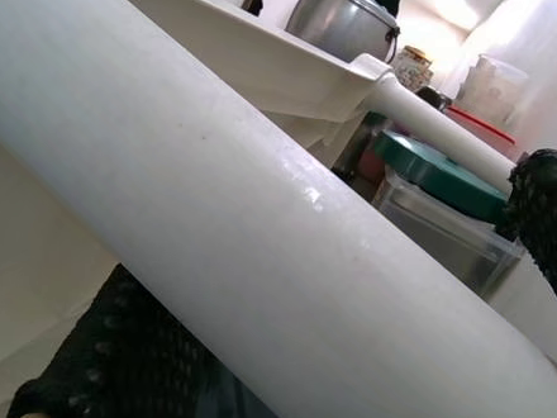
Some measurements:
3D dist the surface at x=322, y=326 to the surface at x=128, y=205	30 mm.
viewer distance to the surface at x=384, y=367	62 mm.
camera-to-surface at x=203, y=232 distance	65 mm.
